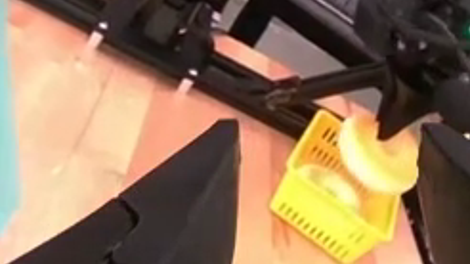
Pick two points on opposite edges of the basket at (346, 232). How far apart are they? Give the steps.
Actual span ≈ 11.7 cm
Edges: (291, 154), (392, 230)
Span in pixels = sqrt((392 - 291)^2 + (230 - 154)^2) = 126 px
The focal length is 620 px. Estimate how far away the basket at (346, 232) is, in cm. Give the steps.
Depth = focal length * actual span / span in pixels = 620 * 11.7 / 126 = 57.6 cm
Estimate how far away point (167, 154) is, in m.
0.571
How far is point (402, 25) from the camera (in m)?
0.489
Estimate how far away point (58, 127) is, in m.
0.519
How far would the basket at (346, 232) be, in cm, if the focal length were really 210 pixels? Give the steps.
Depth = focal length * actual span / span in pixels = 210 * 11.7 / 126 = 19.5 cm
